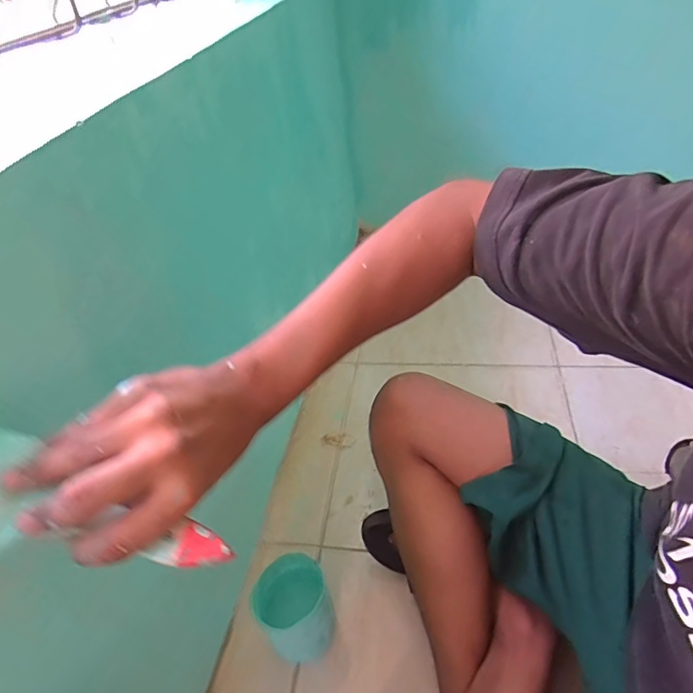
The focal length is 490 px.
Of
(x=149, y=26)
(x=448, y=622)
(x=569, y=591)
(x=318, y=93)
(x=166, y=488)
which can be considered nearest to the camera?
(x=166, y=488)

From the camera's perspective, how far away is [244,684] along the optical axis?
0.61 metres

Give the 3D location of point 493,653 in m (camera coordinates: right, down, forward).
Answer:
(0.157, 0.328, 0.527)

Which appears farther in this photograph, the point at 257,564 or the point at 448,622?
the point at 257,564

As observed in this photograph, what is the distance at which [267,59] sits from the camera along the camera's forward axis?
0.72 metres

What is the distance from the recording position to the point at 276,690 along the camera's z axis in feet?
2.00

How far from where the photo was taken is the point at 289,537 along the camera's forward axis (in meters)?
0.76

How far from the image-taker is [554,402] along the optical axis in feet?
2.90

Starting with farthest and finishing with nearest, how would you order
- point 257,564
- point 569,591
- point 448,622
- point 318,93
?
point 318,93 → point 257,564 → point 448,622 → point 569,591

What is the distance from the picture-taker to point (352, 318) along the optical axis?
1.154 feet

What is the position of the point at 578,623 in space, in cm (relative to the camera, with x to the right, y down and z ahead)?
(22.8, 27.2, 48.3)

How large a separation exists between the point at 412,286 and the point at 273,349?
0.12m

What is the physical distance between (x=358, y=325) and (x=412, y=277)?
0.06m

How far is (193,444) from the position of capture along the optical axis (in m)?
0.27

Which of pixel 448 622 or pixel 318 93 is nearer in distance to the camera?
pixel 448 622

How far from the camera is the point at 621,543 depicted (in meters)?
0.50

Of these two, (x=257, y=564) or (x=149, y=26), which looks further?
(x=149, y=26)

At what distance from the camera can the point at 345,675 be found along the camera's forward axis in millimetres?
624

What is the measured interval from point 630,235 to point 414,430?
392mm

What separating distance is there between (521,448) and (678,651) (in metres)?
0.25

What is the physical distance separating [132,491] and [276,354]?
12.4 centimetres

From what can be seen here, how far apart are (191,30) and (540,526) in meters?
0.89

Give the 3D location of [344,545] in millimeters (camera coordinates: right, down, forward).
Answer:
(-3, 297, 734)
